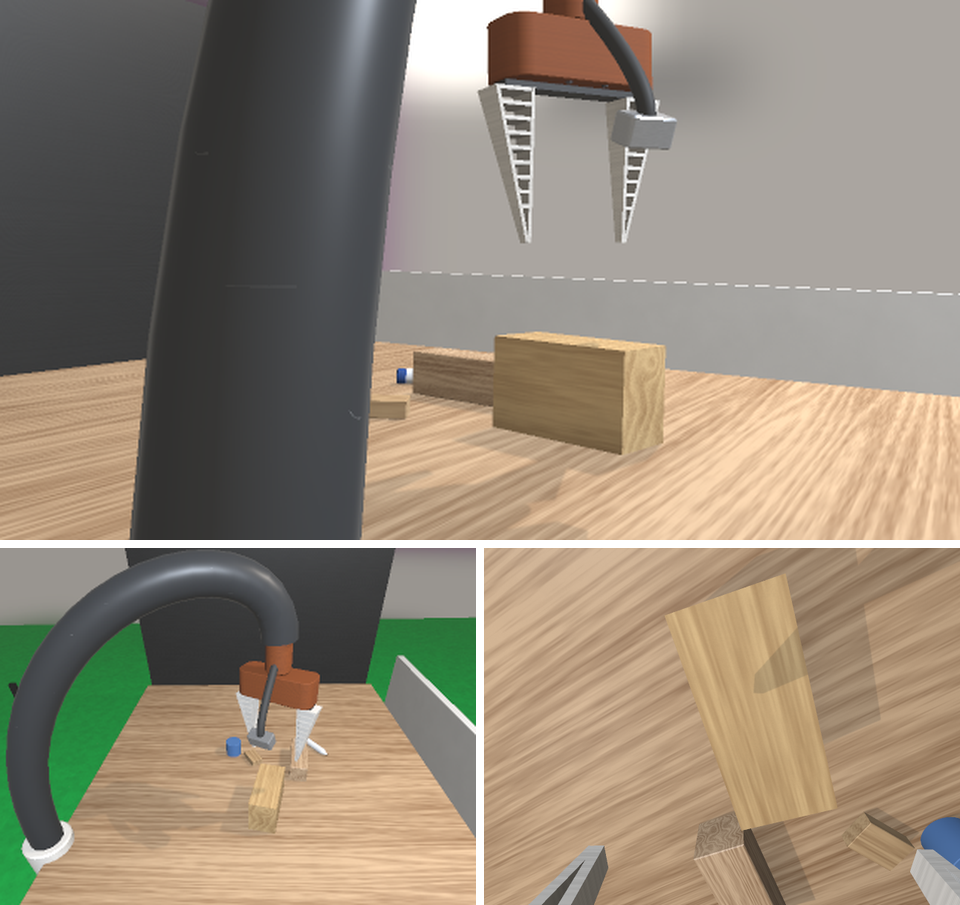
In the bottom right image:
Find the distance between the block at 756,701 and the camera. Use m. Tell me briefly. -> Maybe 0.149 m.
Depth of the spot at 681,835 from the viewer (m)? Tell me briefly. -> 0.271 m from the camera.
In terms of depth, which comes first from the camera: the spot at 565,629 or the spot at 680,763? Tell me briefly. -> The spot at 565,629 is closer.
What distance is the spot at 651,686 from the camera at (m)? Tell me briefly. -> Roughly 0.224 m from the viewpoint.
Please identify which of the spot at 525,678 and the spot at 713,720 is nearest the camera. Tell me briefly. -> The spot at 713,720 is nearer the lens.
